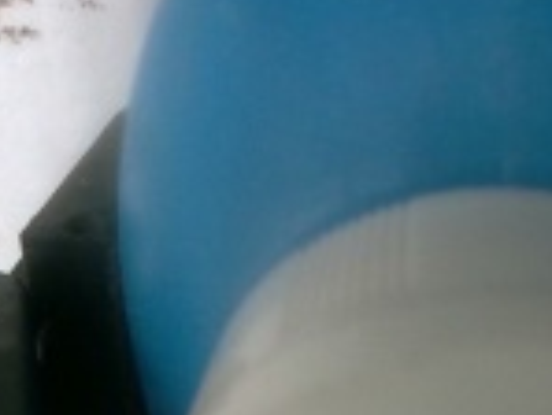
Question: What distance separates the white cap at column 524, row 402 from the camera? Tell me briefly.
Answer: The white cap at column 524, row 402 sits 5.0 centimeters from the camera.

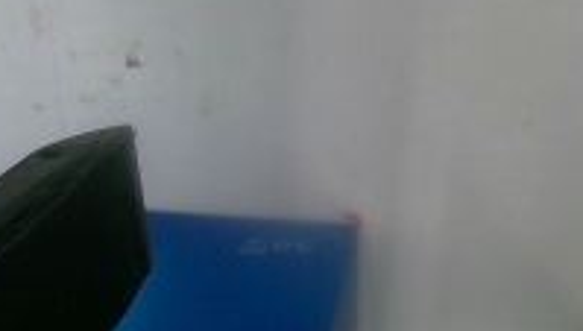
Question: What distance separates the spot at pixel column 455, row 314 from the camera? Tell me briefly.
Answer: The spot at pixel column 455, row 314 sits 34.6 centimeters from the camera.

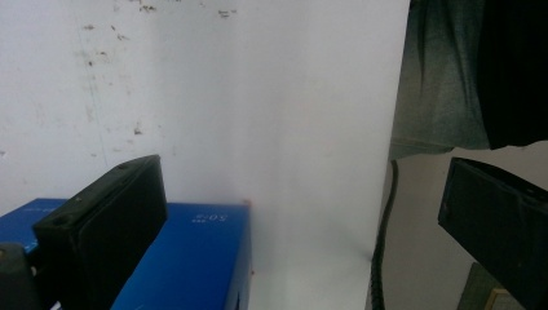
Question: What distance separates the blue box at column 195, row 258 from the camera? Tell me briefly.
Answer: The blue box at column 195, row 258 sits 23.1 centimeters from the camera.

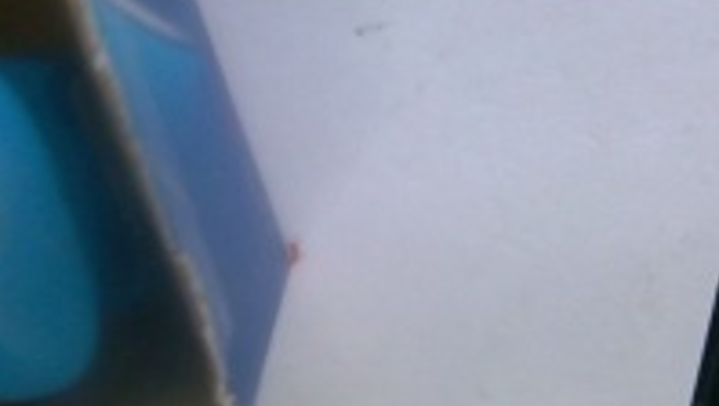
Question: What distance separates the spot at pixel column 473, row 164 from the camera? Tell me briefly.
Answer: The spot at pixel column 473, row 164 sits 32.9 centimeters from the camera.

